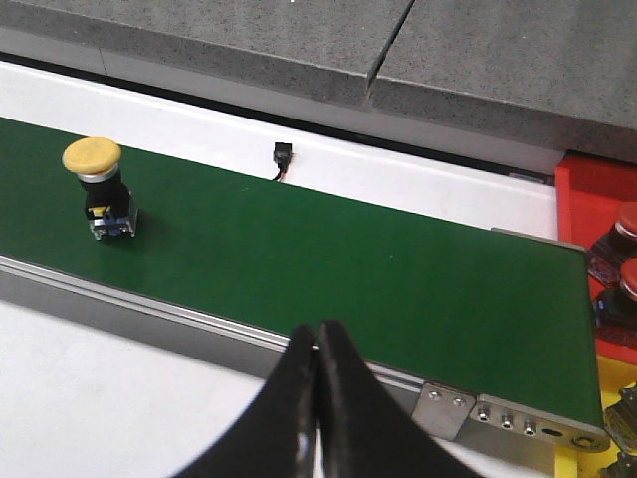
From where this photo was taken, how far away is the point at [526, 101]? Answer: 49.8 centimeters
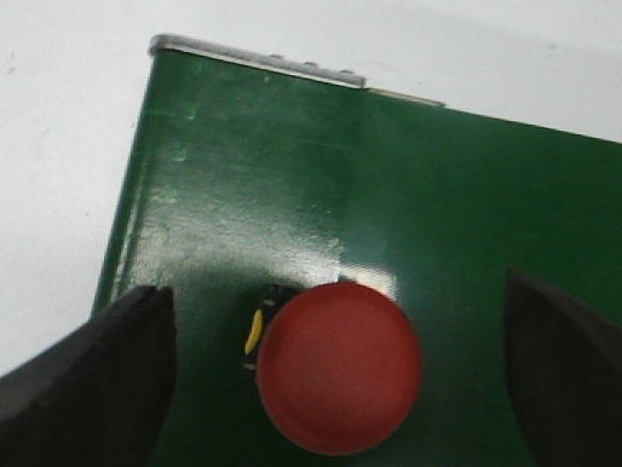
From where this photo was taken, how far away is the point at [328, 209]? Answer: 21.4 centimeters
